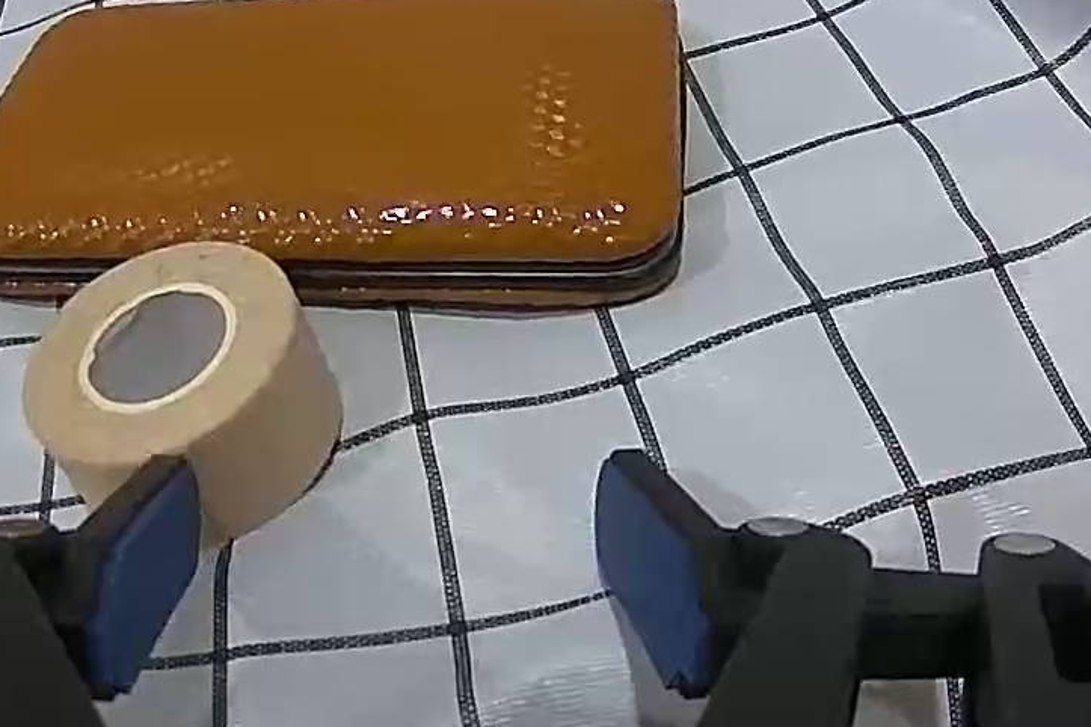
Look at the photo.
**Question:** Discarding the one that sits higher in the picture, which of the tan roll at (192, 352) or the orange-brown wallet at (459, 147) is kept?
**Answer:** The tan roll.

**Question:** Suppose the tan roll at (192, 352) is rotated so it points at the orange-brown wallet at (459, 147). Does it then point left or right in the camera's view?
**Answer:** Right.

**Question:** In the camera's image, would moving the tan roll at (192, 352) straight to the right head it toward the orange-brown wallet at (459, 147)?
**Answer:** Yes.

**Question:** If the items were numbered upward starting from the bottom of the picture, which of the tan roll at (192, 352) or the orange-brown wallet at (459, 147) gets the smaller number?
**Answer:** The tan roll.

